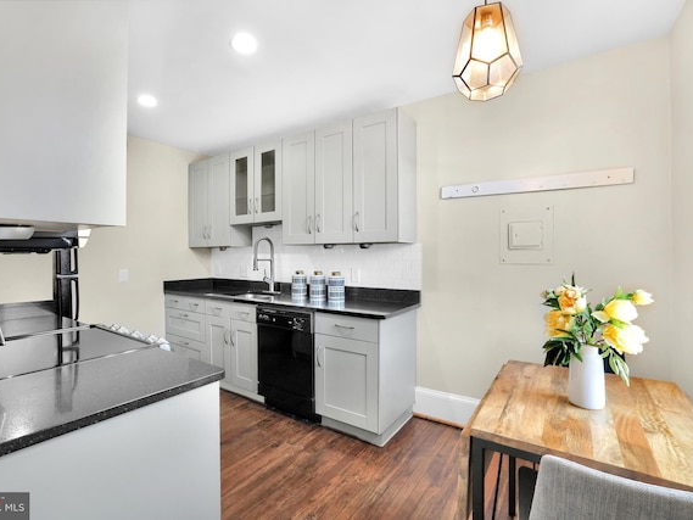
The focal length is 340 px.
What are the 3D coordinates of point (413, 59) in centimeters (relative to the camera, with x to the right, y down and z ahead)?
(42, -127, 220)

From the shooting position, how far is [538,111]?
7.78 feet

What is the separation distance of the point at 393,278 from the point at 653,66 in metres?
2.06

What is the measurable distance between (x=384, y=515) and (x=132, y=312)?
9.80 feet

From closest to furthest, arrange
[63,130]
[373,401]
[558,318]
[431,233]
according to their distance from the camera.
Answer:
[63,130]
[558,318]
[373,401]
[431,233]

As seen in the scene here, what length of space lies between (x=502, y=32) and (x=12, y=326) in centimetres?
268

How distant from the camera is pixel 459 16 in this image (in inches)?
71.1

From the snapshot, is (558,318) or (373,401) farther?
(373,401)

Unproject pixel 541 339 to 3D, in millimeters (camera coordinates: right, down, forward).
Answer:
(1300, 530, 2354)

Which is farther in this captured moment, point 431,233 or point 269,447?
point 431,233

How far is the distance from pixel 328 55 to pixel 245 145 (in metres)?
1.98

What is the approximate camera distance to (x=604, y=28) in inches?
76.8

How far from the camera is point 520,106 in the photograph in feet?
7.97

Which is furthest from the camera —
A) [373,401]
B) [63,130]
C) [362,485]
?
[373,401]

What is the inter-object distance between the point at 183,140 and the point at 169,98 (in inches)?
39.9

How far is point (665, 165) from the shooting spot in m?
2.03

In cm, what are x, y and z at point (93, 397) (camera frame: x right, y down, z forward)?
(-70, 38, 93)

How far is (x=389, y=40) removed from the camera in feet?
6.54

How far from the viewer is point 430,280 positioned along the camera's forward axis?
9.08ft

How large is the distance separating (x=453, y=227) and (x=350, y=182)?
2.88 feet

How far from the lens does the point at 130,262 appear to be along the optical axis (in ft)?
11.2

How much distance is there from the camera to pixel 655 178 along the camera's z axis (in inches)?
80.8

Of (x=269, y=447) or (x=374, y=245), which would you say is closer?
(x=269, y=447)
